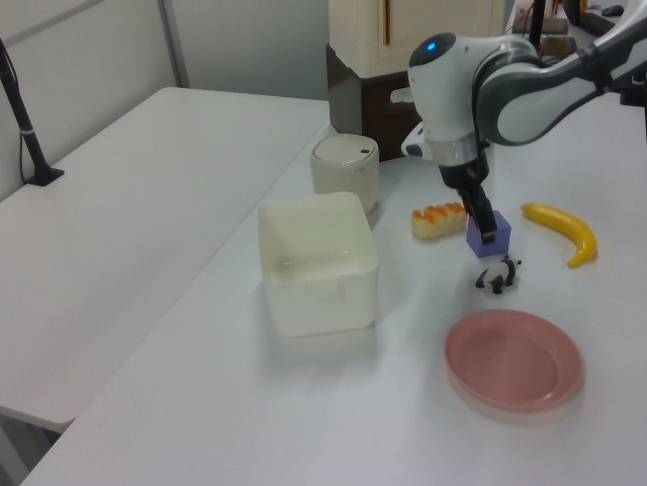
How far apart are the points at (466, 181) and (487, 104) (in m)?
0.188
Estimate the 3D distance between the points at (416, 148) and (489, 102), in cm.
19.7
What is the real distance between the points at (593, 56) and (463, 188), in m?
0.285
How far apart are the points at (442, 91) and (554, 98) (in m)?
0.150
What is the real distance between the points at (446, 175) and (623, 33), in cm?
31.7
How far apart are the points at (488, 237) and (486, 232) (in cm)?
3.4
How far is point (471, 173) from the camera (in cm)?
94.3
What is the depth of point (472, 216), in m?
0.991
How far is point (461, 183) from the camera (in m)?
0.956
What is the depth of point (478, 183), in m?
0.957
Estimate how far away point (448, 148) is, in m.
0.905
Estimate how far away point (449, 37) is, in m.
0.831
